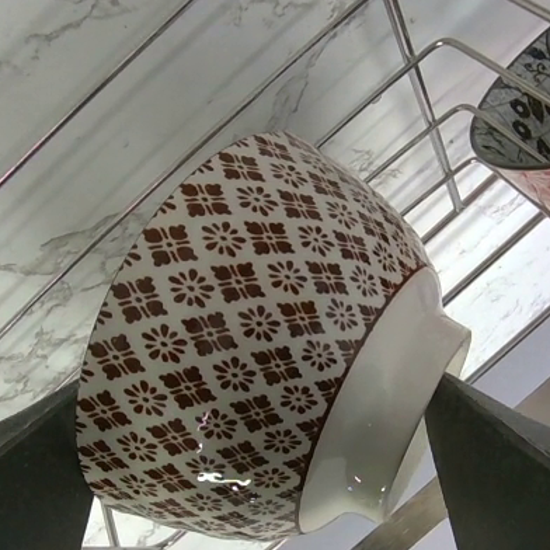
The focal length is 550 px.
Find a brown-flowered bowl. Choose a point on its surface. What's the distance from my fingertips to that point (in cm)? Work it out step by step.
Where the fingertips would meet: at (265, 383), depth ≈ 14.9 cm
Brown-flowered bowl: at (272, 347), depth ≈ 9.7 cm
Forward = object depth − fingertip depth = 9.7 − 14.9 = -5.2 cm
Right of the fingertips ≈ 0.2 cm
Down from the fingertips ≈ -1.4 cm
Straight-line distance = √(forward² + right² + down²) = √((-5.2)² + 0.2² + (-1.4)²) = 5.4 cm
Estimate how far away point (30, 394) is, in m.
0.209
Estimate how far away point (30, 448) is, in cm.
10.0
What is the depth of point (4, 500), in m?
0.091
